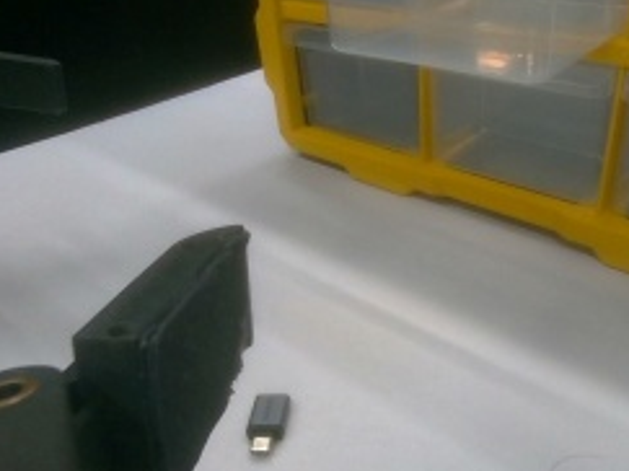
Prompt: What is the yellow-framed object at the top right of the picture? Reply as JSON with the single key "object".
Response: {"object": "storage organizer with clear drawers"}

Prompt: How far apart, point to point, are the spot at pixel (260,146) and the spot at pixel (438,19)? (in mm)
Response: 280 millimetres

Prompt: From the camera, how far is the adapter at (267,423)? (in mm)
Response: 229 millimetres

Prompt: Please estimate how far the spot at pixel (311,19) lies from the adapter at (267,423). (in mm)
Response: 271 millimetres

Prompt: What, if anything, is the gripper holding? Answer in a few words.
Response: Nothing visible

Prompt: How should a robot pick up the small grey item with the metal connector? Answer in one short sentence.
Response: Grip it gently by the sides of its grey body, keeping clear of the metal connector.

